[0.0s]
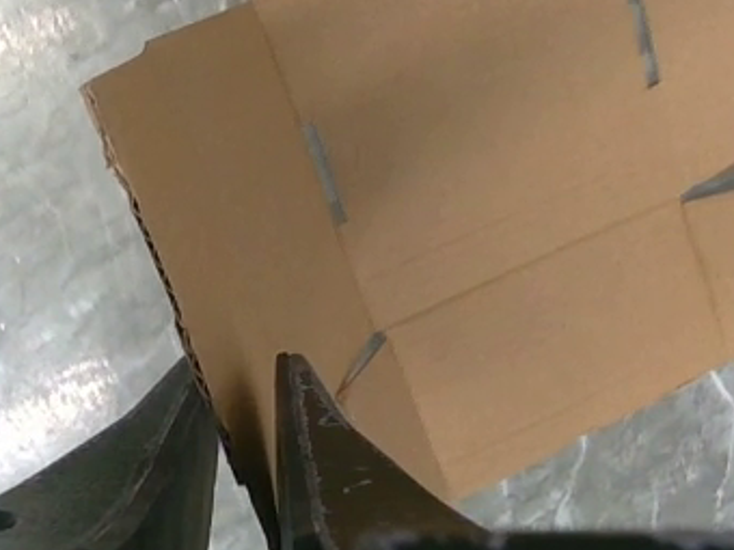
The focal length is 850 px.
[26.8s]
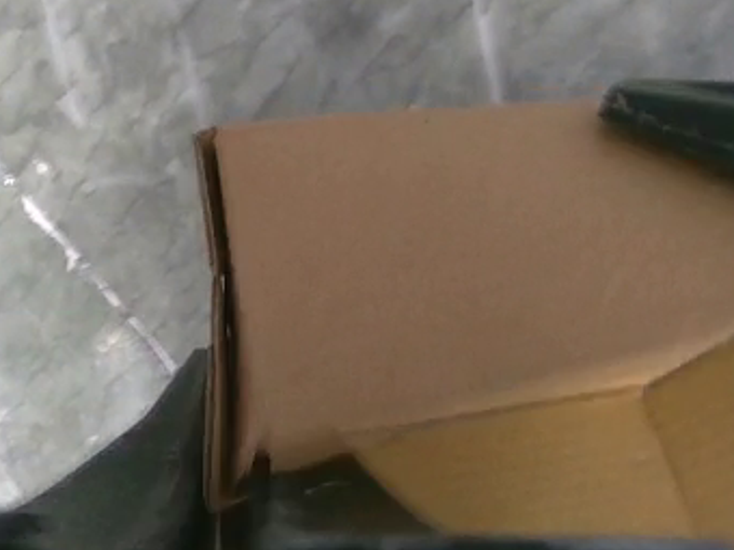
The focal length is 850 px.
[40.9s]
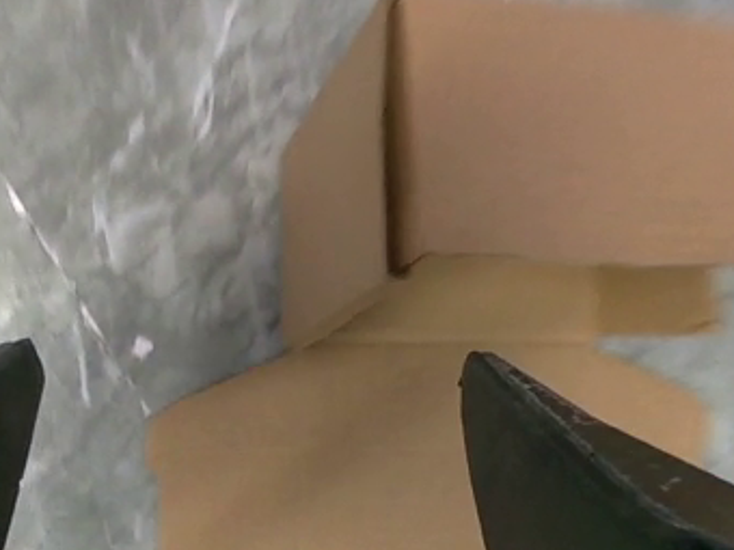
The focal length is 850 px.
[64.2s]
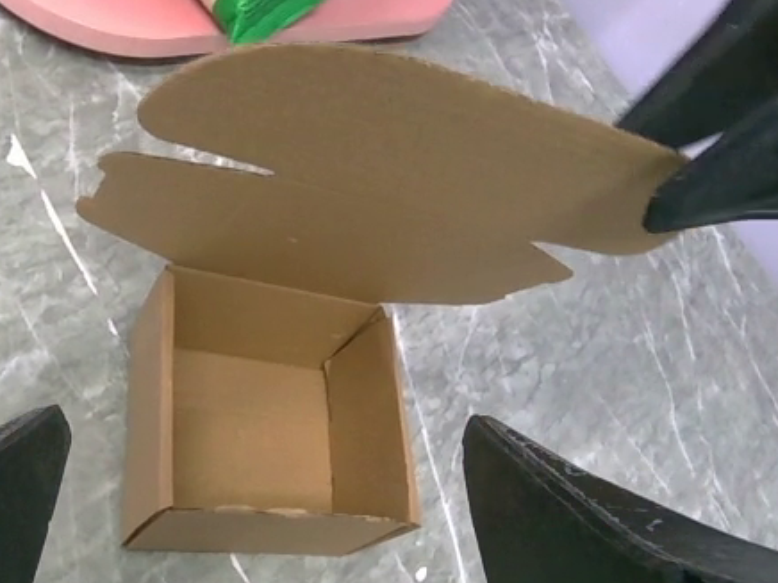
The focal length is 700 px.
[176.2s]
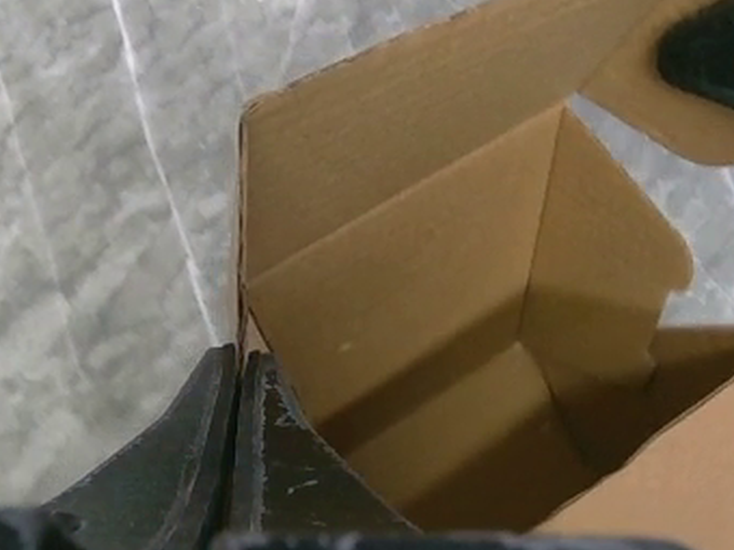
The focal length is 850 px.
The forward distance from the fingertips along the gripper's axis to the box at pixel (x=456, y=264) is 6.0 centimetres.
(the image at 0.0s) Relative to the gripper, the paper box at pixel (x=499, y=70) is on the right.
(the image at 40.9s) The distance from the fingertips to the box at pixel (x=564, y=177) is 7.2 centimetres.
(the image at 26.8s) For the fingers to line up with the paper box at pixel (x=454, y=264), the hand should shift 2.7 centimetres to the right.
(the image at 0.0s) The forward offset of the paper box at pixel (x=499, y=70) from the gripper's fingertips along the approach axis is 11.8 centimetres.
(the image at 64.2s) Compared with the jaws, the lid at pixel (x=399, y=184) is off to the right.
